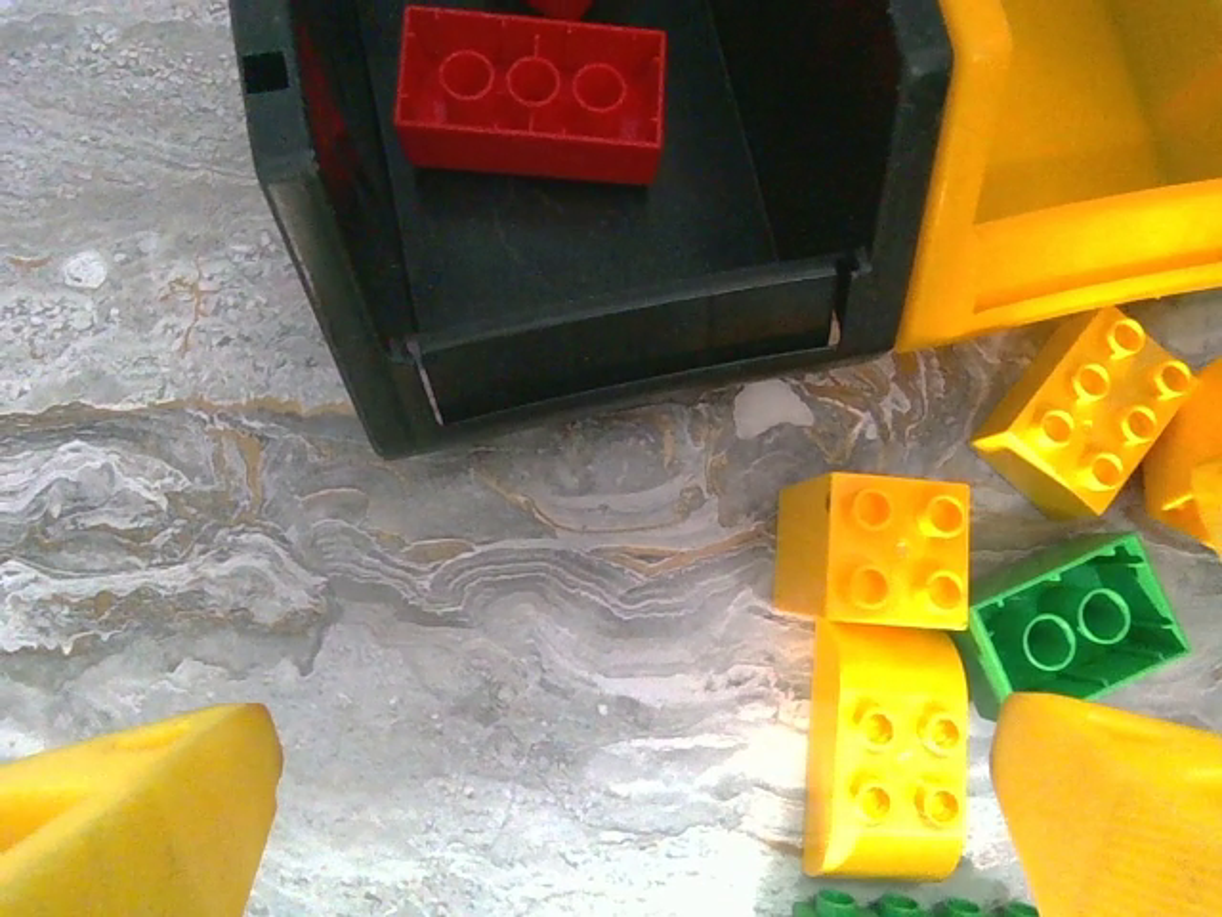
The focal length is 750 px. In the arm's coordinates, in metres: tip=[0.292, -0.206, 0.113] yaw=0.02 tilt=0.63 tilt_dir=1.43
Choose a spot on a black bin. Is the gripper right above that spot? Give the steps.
Black bin: at (482, 300)
Going straight down, the gripper lands at: (587, 668)
Offset right in the picture ≈ -0.028 m
Offset up in the picture ≈ 0.094 m
Picture right, in the arm's axes = (cos(yaw), sin(yaw)) = (cos(0.02), sin(0.02)) = (1.000, 0.020)
Picture up, in the arm's axes = (-sin(yaw), cos(yaw)) = (-0.020, 1.000)
Move = offset right * picture right + offset up * picture up = -0.028 * (1.000, 0.020) + 0.094 * (-0.020, 1.000) = (-0.030, 0.093) m
New position = tip + move = (0.292, -0.206) + (-0.030, 0.093) = (0.262, -0.113) m
Distance to move = sqrt((-0.030)^2 + 0.093^2) = 0.098 m
Lined up (within 0.02 m)? 0.098 >= 0.02, so no
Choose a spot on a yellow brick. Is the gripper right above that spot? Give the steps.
Yellow brick: at (888, 696)
Going straight down, the gripper lands at: (587, 668)
Offset right in the picture ≈ 0.069 m
Offset up in the picture ≈ -0.005 m
Picture right, in the arm's axes = (cos(yaw), sin(yaw)) = (cos(0.02), sin(0.02)) = (1.000, 0.020)
Picture up, in the arm's axes = (-sin(yaw), cos(yaw)) = (-0.020, 1.000)
Move = offset right * picture right + offset up * picture up = 0.069 * (1.000, 0.020) + (-0.005) * (-0.020, 1.000) = (0.069, -0.004) m
New position = tip + move = (0.292, -0.206) + (0.069, -0.004) = (0.361, -0.210) m
Distance to move = sqrt(0.069^2 + (-0.004)^2) = 0.069 m
Lined up (within 0.02 m)? 0.069 >= 0.02, so no
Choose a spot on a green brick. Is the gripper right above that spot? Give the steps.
Green brick: at (1075, 621)
Going straight down, the gripper lands at: (587, 668)
Offset right in the picture ≈ 0.116 m
Offset up in the picture ≈ 0.012 m
Picture right, in the arm's axes = (cos(yaw), sin(yaw)) = (cos(0.02), sin(0.02)) = (1.000, 0.020)
Picture up, in the arm's axes = (-sin(yaw), cos(yaw)) = (-0.020, 1.000)
Move = offset right * picture right + offset up * picture up = 0.116 * (1.000, 0.020) + 0.012 * (-0.020, 1.000) = (0.116, 0.014) m
New position = tip + move = (0.292, -0.206) + (0.116, 0.014) = (0.408, -0.192) m
Distance to move = sqrt(0.116^2 + 0.014^2) = 0.117 m
Lined up (within 0.02 m)? 0.117 >= 0.02, so no
